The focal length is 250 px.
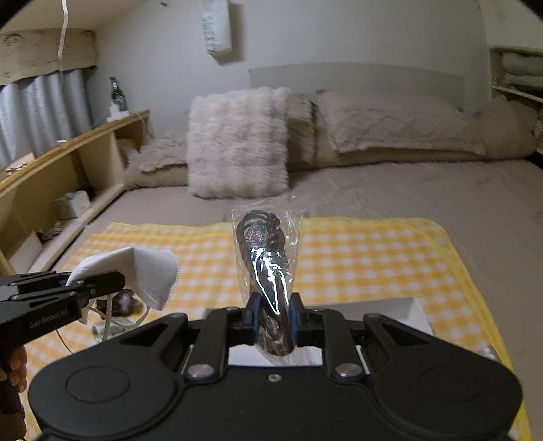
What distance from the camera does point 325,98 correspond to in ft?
3.193

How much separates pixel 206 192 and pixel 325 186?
38.6cm

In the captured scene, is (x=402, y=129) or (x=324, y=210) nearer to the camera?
(x=324, y=210)

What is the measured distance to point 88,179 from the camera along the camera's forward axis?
3.149ft

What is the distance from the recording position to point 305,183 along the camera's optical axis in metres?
0.817

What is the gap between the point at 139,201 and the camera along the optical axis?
2.815 ft

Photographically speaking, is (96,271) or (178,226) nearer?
(96,271)

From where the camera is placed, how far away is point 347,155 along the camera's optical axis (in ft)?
2.835

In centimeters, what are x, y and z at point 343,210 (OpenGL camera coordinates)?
(17.5, 6.7, -64.5)

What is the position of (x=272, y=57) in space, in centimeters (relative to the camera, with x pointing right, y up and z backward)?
(-2.2, 83.4, -97.3)

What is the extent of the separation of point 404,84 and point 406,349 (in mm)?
1361

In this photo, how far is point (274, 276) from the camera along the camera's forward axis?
0.452 feet

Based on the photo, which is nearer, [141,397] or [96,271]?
[141,397]

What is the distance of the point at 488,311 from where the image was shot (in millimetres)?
309

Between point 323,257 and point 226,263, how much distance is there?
0.204m

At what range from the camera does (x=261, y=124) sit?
2.361 ft

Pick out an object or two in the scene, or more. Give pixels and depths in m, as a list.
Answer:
- fluffy pillow (238, 142): 0.733 m
- yellow checked cloth (373, 258): 0.480 m
- white box (404, 314): 0.338 m

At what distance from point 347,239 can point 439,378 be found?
50.7 centimetres
